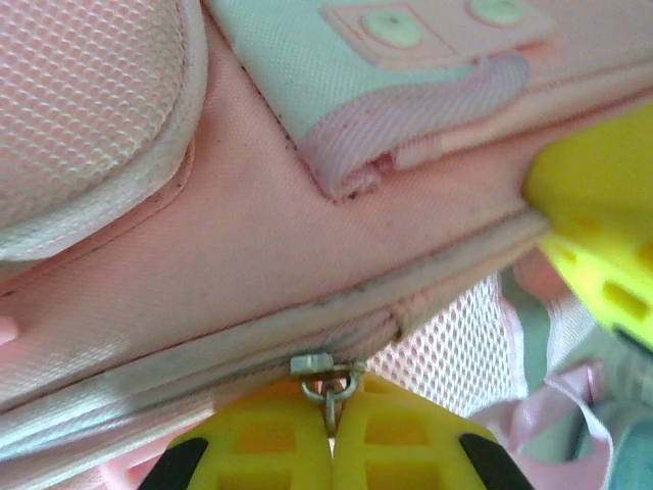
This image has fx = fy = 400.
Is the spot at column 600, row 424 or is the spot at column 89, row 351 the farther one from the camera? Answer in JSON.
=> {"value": "spot at column 600, row 424"}
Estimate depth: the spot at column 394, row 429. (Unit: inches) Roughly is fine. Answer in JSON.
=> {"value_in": 3}
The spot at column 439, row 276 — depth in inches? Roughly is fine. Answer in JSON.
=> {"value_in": 3}
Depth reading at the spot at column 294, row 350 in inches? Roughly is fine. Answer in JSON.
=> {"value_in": 3}
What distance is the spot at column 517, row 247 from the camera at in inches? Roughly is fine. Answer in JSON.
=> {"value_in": 3}
